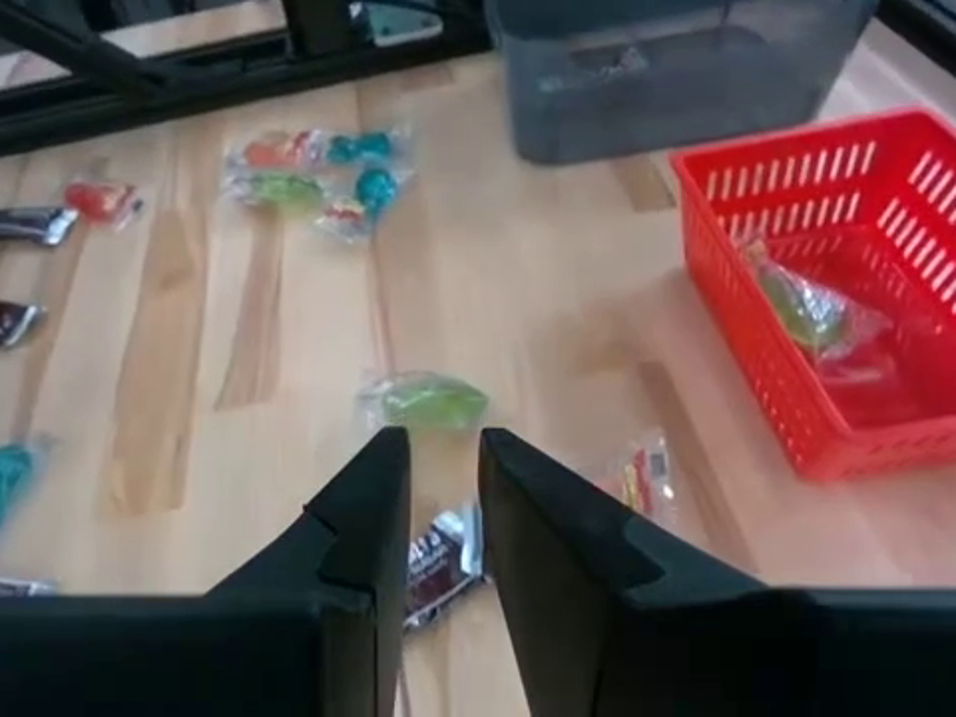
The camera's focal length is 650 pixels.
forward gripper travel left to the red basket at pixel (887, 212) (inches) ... 8
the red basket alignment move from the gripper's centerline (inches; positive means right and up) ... [8, 1]
